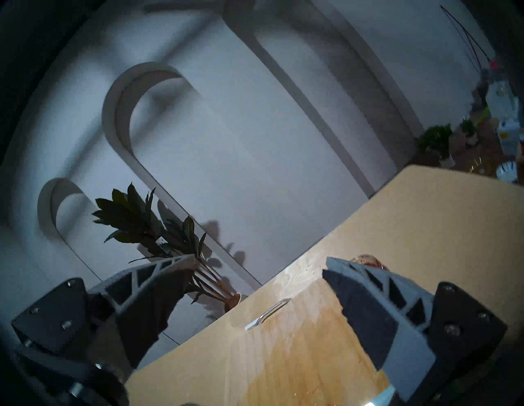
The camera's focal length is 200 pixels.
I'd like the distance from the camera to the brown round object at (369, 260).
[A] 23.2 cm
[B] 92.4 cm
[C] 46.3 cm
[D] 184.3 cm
A
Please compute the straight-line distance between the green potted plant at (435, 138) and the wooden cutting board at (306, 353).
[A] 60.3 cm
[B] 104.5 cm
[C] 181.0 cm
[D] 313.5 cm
C
